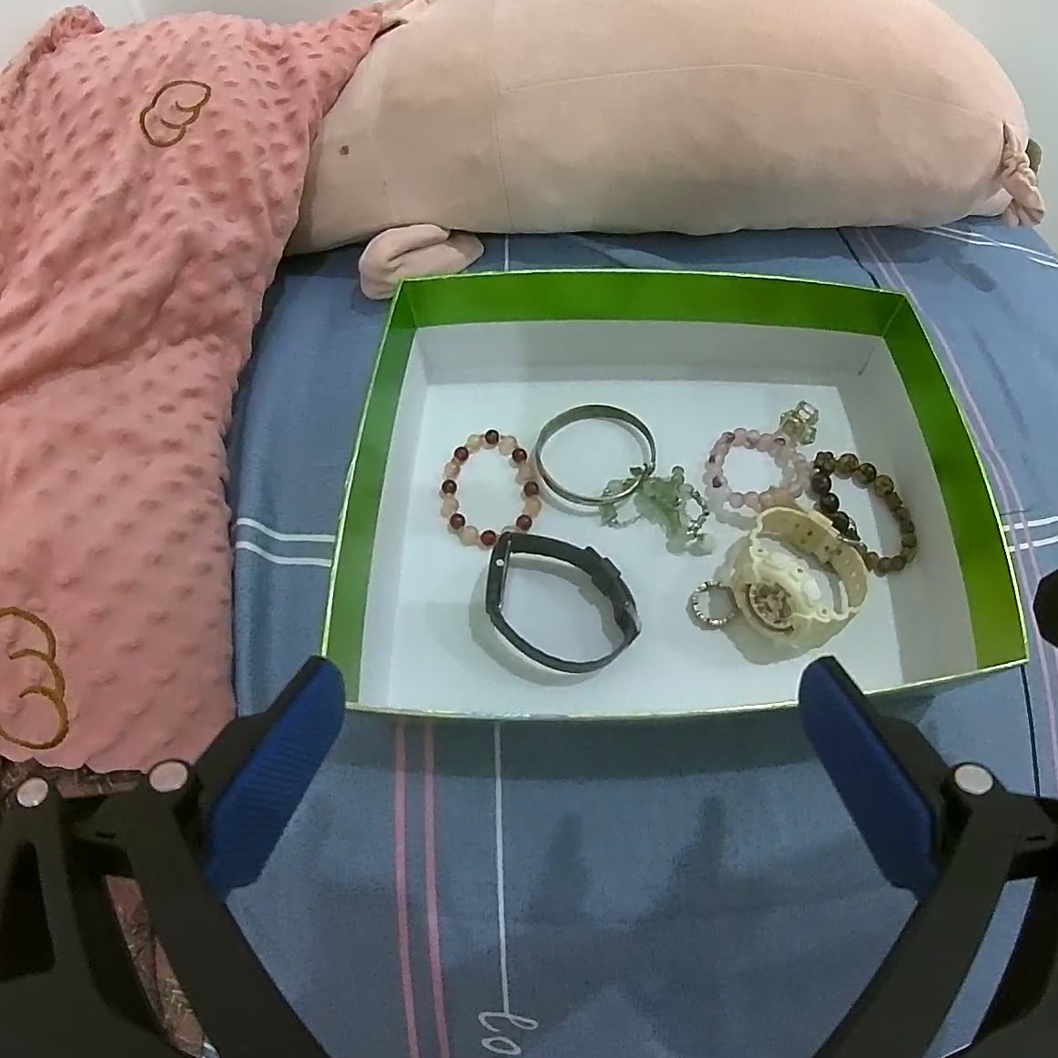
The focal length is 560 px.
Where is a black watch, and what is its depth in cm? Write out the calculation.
Position in the image: (602, 574)
Edge pixels: (486, 586), (640, 627)
Apparent size = sqrt((640 - 486)**2 + (627 - 586)**2) = 159 px
True size ~ 6.9 cm
Depth = focal length * true size / apparent size = 560 * 6.9 / 159 = 24.3 cm
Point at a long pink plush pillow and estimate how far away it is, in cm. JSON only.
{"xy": [101, 331], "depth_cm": 20.8}
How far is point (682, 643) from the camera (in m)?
0.246
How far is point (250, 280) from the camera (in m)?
0.291
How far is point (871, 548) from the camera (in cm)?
26.3
